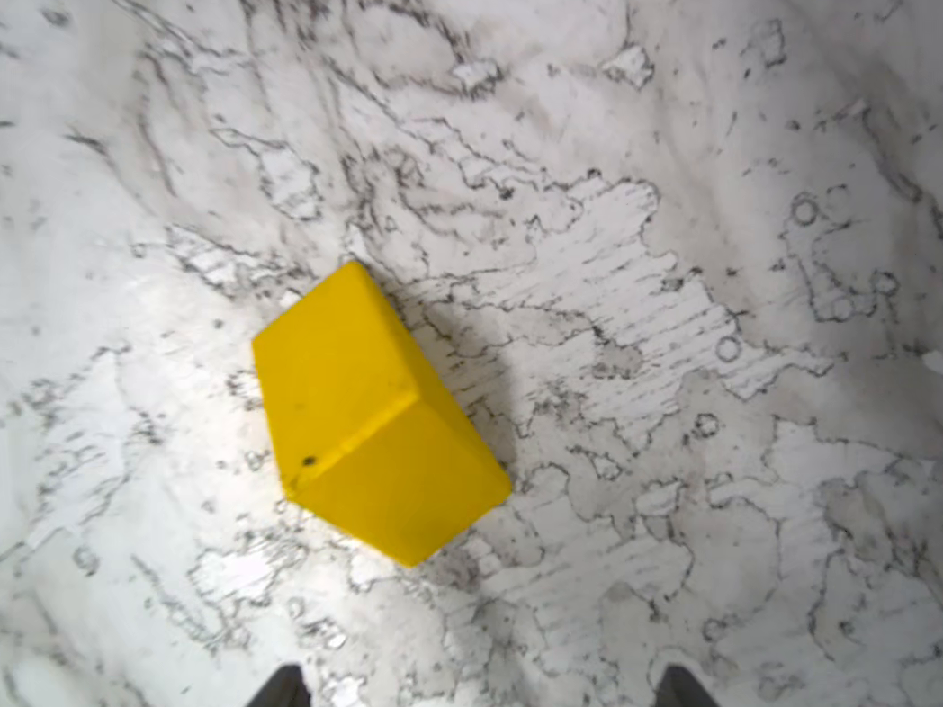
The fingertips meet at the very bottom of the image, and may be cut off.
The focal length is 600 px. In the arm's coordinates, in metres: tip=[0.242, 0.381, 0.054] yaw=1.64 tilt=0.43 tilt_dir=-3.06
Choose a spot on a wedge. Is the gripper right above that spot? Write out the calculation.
Wedge: at (372, 412)
Spot straight below the gripper: (480, 595)
Gap right in the picture ≈ -0.018 m
Gap up in the picture ≈ 0.041 m
Picture right, in the arm's axes = (cos(yaw), sin(yaw)) = (cos(1.64), sin(1.64)) = (-0.069, 0.998)
Picture up, in the arm's axes = (-sin(yaw), cos(yaw)) = (-0.998, -0.069)
Move = gap right · picture right + gap up · picture up = -0.018 · (-0.069, 0.998) + 0.041 · (-0.998, -0.069) = (-0.040, -0.021) m
Goal = tip + move = (0.242, 0.381) + (-0.040, -0.021) = (0.202, 0.360) m
Distance to move = √((-0.040)² + (-0.021)²) = 0.045 m
Lined up (within 0.02 m)? 0.045 ≥ 0.02, so no
